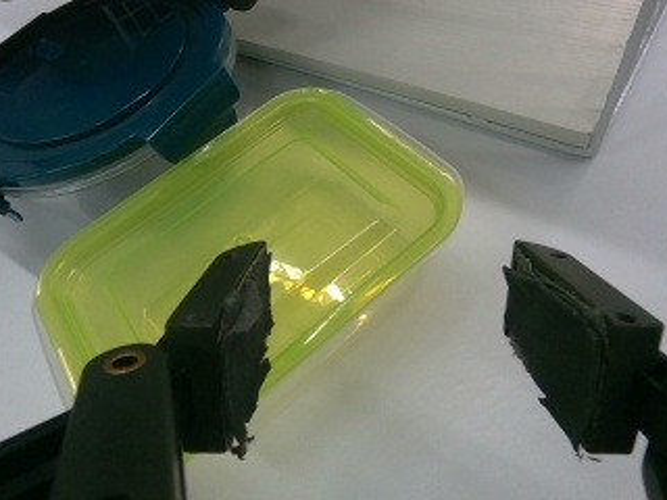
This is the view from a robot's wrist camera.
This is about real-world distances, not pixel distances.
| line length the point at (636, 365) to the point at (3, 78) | 30.2 cm |
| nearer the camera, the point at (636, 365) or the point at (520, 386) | the point at (636, 365) |
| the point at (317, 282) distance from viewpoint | 21.4 cm |
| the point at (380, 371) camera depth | 18.9 cm |
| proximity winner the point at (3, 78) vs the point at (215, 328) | the point at (215, 328) |
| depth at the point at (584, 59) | 23.3 cm |
